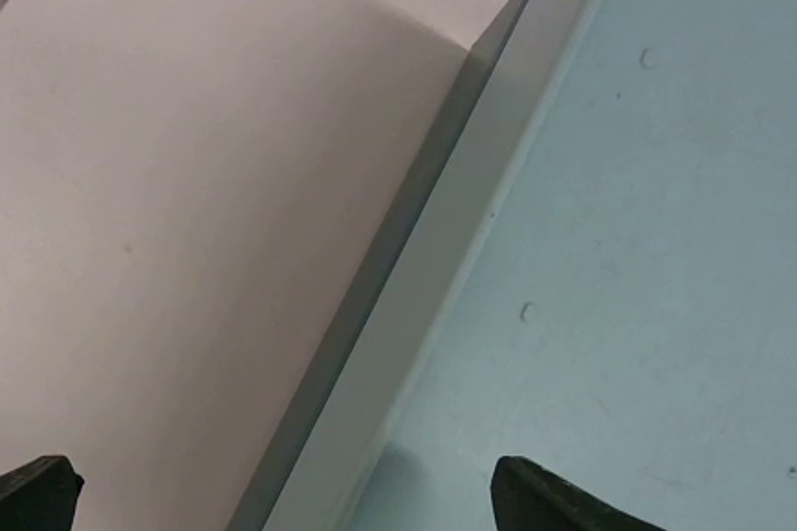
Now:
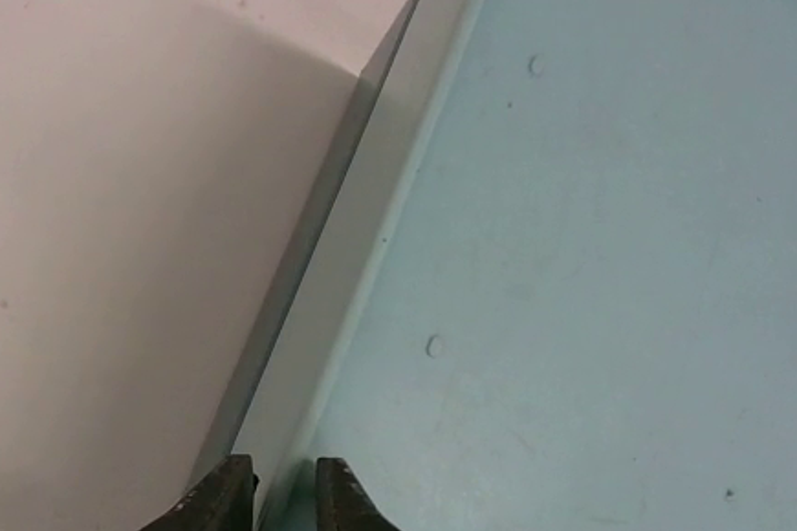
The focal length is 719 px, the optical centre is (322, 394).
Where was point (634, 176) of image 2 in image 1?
[732, 167]
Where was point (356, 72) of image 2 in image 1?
[467, 46]
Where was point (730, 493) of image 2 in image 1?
[793, 470]
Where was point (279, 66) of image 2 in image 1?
[392, 37]
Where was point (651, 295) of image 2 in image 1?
[736, 281]
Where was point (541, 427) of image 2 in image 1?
[619, 393]
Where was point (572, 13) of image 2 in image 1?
[688, 8]
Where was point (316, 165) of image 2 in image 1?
[420, 135]
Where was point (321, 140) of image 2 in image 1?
[427, 110]
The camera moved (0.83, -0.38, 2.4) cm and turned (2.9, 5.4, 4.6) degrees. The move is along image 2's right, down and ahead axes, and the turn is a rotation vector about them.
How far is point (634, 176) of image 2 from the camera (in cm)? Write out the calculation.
Match in image 1: (732, 167)
Lens distortion: small
Corrected for the turn = (732, 167) rotated by (-2.9, -5.4, -4.6) degrees = (625, 188)
Parallax in y = 188 - 176 = 12 px
Pixels from centre = 188 - 394 = -206 px
Depth = (focal length * move down - pixels from centre * move ahead) / parallax = (719 * (-0.38) - (-206) * 2.4) / 12 = (-273.22 - (-494.4)) / 12 = 221.18 / 12 = 18.4 cm
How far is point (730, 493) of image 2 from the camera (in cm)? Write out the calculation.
Match in image 1: (793, 470)
Lens distortion: small
Corrected for the turn = (793, 470) rotated by (-2.9, -5.4, -4.6) degrees = (709, 468)
Parallax in y = 468 - 493 = -25 px
Pixels from centre = 468 - 394 = 74 px
Depth = (focal length * move down - pixels from centre * move ahead) / parallax = (719 * (-0.38) - 74 * 2.4) / (-25) = (-273.22 - 177.6) / (-25) = -450.82 / (-25) = 18.0 cm
